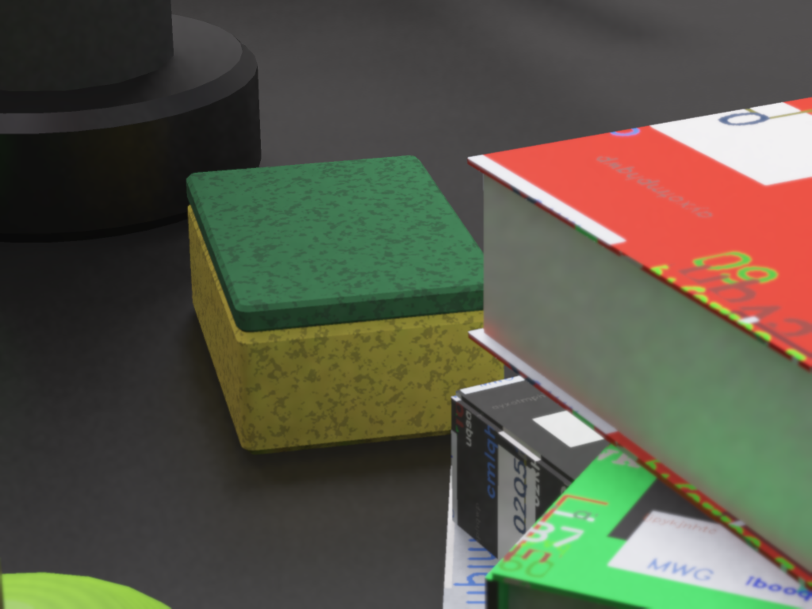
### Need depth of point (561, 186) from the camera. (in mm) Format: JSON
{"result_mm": 342}

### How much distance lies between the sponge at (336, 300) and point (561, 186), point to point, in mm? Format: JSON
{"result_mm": 135}

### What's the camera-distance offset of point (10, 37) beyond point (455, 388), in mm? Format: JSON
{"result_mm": 115}

